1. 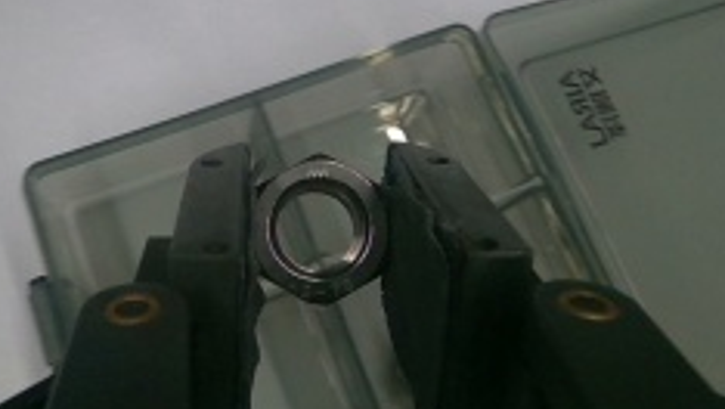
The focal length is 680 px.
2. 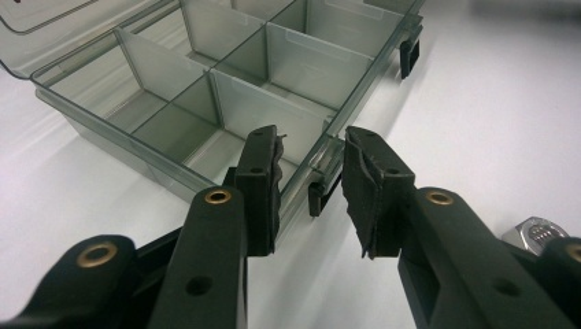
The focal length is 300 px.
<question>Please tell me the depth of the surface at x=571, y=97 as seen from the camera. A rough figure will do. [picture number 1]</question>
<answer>It's about 0.23 meters away.</answer>
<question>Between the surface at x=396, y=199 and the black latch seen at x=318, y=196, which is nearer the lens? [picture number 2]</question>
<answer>I'd say the surface at x=396, y=199.</answer>
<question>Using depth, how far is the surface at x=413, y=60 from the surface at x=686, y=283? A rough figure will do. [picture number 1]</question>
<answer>The distance is about 0.11 meters.</answer>
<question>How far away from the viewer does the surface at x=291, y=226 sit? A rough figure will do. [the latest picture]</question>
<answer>0.14 meters, roughly.</answer>
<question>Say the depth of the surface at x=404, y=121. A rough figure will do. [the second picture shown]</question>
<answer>0.18 meters, roughly.</answer>
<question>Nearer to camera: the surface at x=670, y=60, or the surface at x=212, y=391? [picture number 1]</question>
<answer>The surface at x=212, y=391, by the look of it.</answer>
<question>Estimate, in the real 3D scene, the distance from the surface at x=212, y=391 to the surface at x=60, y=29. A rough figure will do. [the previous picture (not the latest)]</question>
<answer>Around 0.19 meters.</answer>
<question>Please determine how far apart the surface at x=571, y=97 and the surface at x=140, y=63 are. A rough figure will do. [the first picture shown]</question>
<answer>It's about 0.14 meters.</answer>
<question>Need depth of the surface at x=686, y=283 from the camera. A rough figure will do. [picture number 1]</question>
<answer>Close to 0.23 meters.</answer>
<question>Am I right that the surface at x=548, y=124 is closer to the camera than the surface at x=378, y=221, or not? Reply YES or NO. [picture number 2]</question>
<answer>NO.</answer>
